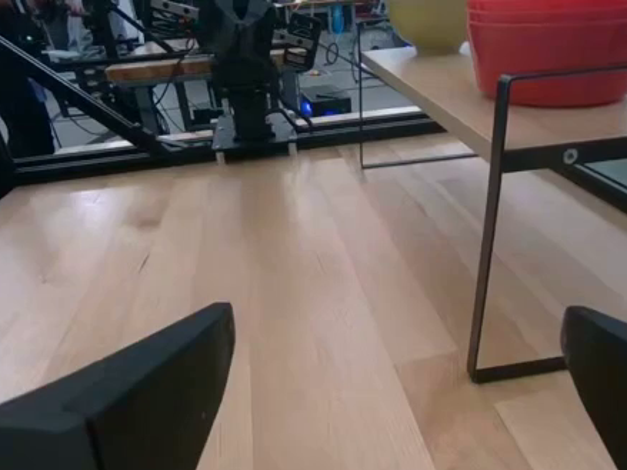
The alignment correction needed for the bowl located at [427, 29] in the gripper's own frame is 6.1 cm right and 11.0 cm up.
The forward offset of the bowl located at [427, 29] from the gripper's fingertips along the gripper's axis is 43.1 cm.
